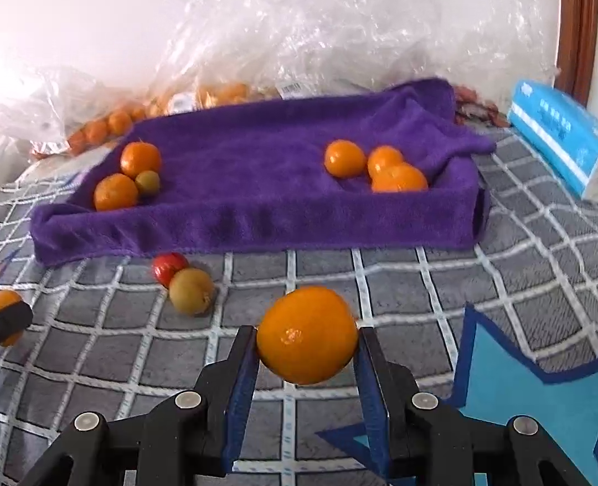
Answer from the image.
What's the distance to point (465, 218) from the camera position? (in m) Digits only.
0.203

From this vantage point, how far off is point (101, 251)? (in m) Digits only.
0.238

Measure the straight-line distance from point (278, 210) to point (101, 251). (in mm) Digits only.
149

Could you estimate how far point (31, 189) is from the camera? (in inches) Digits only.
14.3

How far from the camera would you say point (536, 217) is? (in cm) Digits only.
21.9

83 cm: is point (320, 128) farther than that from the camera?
no

